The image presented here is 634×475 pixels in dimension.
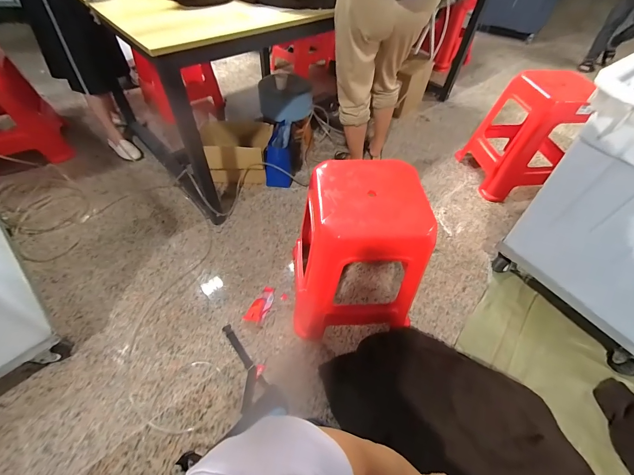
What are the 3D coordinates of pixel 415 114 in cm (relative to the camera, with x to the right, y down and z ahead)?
(71.5, -89.8, 212.7)

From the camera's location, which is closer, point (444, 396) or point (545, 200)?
point (444, 396)

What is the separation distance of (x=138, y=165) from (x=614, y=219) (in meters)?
1.955

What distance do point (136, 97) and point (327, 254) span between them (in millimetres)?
2303

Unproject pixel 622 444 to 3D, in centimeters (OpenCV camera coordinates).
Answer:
(92.0, 62.4, 87.3)

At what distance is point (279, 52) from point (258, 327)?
7.659ft

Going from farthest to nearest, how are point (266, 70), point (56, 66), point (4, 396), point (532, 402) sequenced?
point (266, 70) > point (56, 66) > point (4, 396) > point (532, 402)

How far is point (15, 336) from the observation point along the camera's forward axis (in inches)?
30.02

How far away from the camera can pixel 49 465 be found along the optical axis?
81.0 cm

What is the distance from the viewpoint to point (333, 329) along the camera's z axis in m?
1.067

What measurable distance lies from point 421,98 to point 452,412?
217.4 cm

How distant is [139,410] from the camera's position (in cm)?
89.2

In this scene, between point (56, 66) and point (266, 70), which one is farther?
point (266, 70)

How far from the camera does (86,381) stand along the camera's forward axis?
0.938 meters

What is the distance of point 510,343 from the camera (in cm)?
108.4

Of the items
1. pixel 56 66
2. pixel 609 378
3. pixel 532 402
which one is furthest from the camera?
pixel 56 66

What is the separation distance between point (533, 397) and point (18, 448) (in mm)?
1496

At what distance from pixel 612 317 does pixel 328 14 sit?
137.6 cm

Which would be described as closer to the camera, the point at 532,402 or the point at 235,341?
the point at 532,402

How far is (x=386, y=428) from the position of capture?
0.757 metres

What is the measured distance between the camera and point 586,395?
3.184 ft

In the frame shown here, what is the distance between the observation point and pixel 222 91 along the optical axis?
7.234 feet

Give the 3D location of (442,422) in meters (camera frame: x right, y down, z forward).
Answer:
(0.312, 0.462, 0.724)
